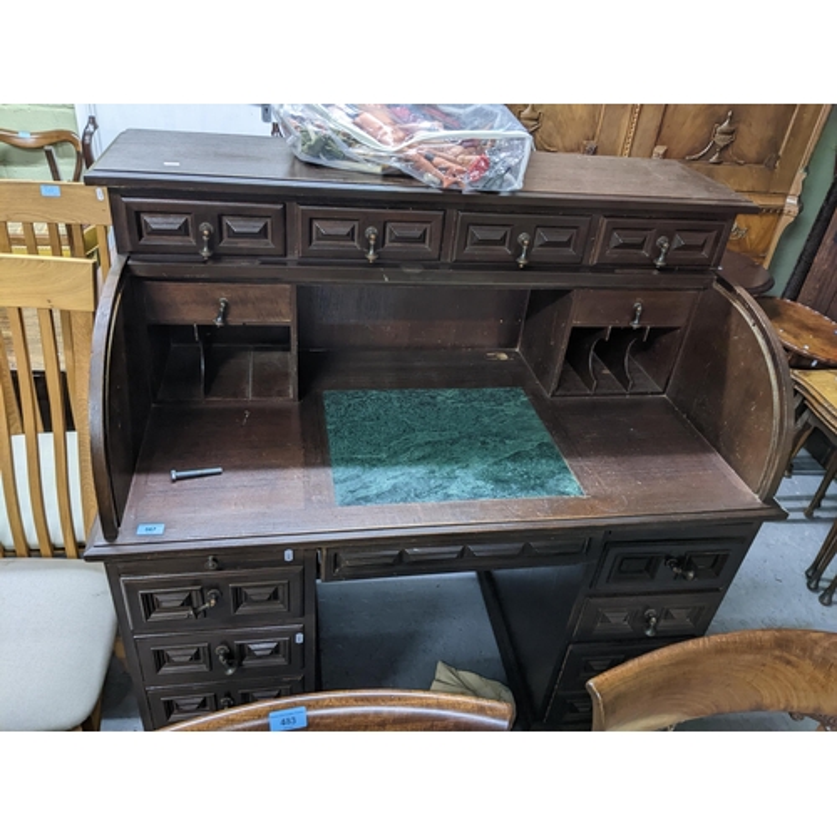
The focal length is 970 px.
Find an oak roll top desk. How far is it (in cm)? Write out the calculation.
Position in the image: (422, 412)
Edge pixels: (91, 407), (789, 412)
Apparent size = sqrt((789 - 91)^2 + (412 - 407)^2) = 698 px
Actual size ≈ 133.7 cm
Depth = focal length * actual size / apparent size = 970 * 133.7 / 698 = 185.8 cm
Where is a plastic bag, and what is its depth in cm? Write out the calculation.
Position in the image: (414, 141)
Edge pixels: (277, 121), (528, 154)
Apparent size = sqrt((528 - 277)^2 + (154 - 121)^2) = 253 px
Actual size ≈ 44.8 cm
Depth = focal length * actual size / apparent size = 970 * 44.8 / 253 = 171.8 cm
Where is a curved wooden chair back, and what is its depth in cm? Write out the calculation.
Position in the image: (364, 713)
Edge pixels: (159, 730), (511, 710)
Apparent size = sqrt((511 - 159)^2 + (730 - 710)^2) = 353 px
Actual size ≈ 47.0 cm
Depth = focal length * actual size / apparent size = 970 * 47.0 / 353 = 129.2 cm
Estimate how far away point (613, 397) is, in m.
2.11
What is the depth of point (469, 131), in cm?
168.5
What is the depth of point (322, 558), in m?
1.73
